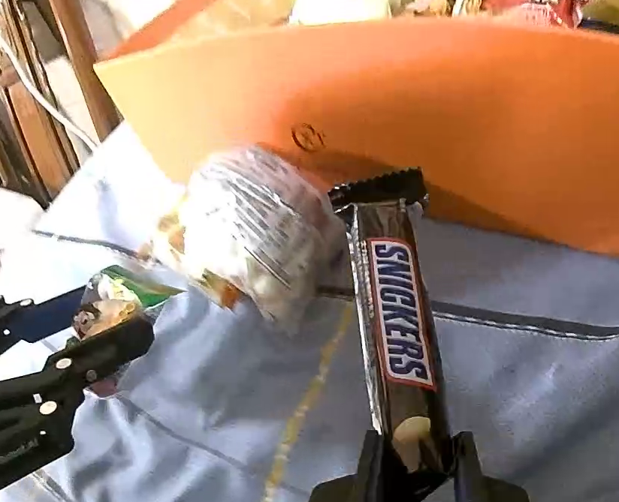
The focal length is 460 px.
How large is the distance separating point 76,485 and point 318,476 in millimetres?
151

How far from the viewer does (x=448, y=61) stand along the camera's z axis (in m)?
0.160

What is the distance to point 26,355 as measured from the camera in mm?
306

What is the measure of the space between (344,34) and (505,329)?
0.147 metres

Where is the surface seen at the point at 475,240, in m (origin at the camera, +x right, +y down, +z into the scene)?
(0.085, -0.007, 0.230)

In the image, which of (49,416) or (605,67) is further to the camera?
(49,416)

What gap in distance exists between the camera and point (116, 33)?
0.640 m

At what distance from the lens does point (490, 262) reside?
8.63 inches

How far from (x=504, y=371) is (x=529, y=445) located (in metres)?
0.035

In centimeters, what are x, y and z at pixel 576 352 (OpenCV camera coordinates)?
(11.6, 4.2, 17.5)

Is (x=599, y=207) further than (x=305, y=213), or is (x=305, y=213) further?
(x=305, y=213)

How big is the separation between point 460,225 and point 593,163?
88 millimetres

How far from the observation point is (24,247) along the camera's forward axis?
41.6cm

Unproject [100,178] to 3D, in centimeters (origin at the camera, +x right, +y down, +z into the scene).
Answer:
(-21.0, -7.7, 42.6)

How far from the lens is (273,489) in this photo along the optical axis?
0.188 metres

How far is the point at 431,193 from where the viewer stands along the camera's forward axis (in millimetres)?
230

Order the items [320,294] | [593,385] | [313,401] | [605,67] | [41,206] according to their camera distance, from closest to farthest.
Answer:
1. [605,67]
2. [593,385]
3. [313,401]
4. [320,294]
5. [41,206]

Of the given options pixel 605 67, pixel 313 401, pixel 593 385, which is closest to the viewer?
pixel 605 67

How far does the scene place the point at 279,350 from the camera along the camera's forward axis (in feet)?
0.765

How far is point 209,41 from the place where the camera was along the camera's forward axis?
0.209m

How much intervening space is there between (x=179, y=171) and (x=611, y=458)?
12.54 inches

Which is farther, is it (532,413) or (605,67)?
(532,413)

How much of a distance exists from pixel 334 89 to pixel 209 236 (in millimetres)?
90
